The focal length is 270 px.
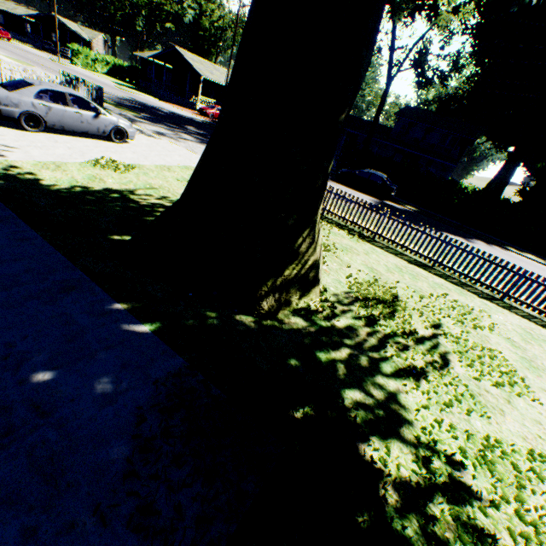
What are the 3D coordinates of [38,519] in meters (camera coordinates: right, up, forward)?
(-1.87, -1.97, 2.18)

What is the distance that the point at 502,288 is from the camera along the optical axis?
9875 mm

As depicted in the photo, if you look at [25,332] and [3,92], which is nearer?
[25,332]

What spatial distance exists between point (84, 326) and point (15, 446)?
5.15 ft

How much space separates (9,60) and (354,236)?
36.1 metres

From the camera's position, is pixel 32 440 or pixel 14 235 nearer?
pixel 32 440

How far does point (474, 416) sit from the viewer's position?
15.0 feet

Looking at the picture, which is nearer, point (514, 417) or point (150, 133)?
point (514, 417)

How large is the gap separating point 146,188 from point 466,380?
389 inches

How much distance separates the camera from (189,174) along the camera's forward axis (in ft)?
38.2

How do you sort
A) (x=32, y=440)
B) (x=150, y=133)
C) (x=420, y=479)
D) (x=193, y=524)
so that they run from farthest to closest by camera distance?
(x=150, y=133) → (x=420, y=479) → (x=32, y=440) → (x=193, y=524)

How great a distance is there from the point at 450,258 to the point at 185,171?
1130 cm

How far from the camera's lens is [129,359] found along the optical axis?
11.7ft

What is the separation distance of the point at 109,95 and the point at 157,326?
103 ft

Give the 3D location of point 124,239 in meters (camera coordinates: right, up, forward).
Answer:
(-3.24, 0.73, 5.94)

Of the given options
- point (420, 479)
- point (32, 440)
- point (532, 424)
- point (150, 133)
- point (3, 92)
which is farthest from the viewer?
point (150, 133)

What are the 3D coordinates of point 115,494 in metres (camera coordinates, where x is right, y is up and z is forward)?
(-1.40, -1.98, 2.44)

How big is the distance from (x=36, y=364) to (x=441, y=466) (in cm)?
516

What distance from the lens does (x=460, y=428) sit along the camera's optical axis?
14.0 ft

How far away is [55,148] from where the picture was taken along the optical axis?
31.1 ft

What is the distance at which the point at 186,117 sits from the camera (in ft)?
97.1

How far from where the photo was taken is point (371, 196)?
21422 millimetres

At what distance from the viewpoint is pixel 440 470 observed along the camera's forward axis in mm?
3531
